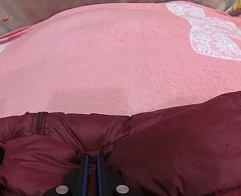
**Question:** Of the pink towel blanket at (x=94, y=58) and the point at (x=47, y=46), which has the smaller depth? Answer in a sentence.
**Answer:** The nearer one is the pink towel blanket at (x=94, y=58).

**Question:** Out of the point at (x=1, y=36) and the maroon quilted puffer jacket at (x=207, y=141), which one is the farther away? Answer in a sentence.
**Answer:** The point at (x=1, y=36) lies farther out.

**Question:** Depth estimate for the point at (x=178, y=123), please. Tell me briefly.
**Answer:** 10.8 cm.

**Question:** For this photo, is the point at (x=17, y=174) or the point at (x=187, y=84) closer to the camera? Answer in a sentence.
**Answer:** The nearer one is the point at (x=17, y=174).

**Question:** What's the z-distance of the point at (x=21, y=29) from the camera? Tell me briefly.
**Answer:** About 42.1 cm from the camera.

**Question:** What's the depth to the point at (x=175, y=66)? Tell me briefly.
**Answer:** Maybe 20.0 cm.

